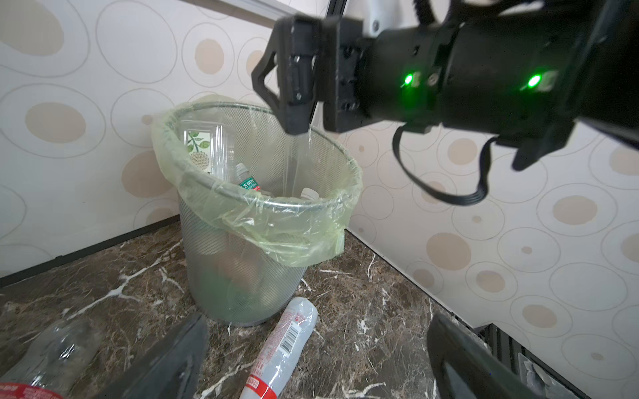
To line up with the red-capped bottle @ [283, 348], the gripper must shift left.
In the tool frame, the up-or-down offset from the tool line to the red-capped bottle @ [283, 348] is 25.0 centimeters down.
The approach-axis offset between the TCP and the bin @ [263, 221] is 12.2 centimeters.
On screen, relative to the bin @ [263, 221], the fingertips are lower.
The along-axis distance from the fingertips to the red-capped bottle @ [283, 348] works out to 14.5 centimeters.
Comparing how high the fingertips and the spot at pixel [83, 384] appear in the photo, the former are higher.
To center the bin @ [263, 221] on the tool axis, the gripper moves 4.9 centimeters to the left and 2.6 centimeters down.
